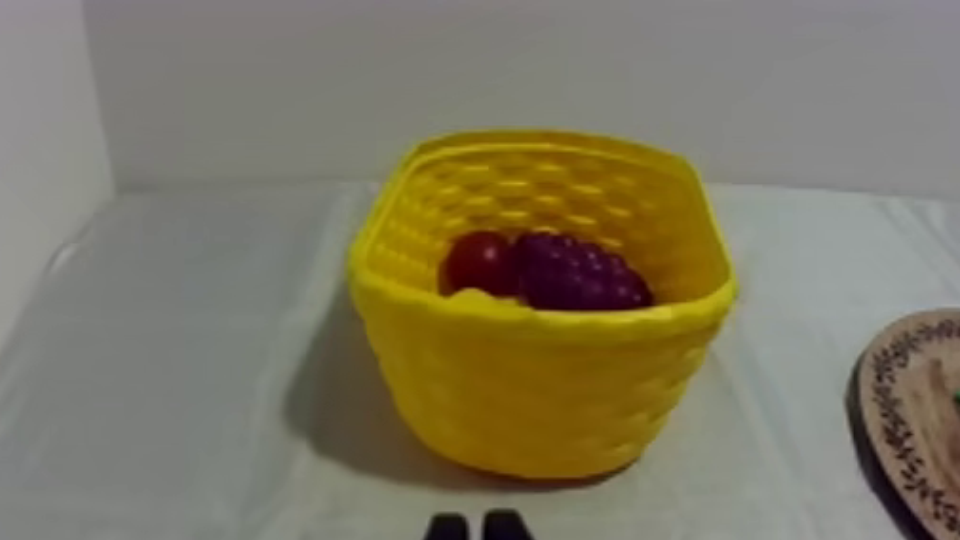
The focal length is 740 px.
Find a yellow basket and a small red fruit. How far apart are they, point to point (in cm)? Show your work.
Yellow basket: at (535, 390), depth ≈ 32.6 cm
Small red fruit: at (478, 267), depth ≈ 47.9 cm
Difference across the image ≈ 7.8 cm
Depth difference = 47.9 - 32.6 = 15.3 cm
Total distance = √(difference across the image² + depth difference²) = √(7.8² + 15.3²) = 17.2 cm
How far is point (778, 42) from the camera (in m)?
0.598
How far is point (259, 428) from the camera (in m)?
0.415
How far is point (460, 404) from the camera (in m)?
0.345
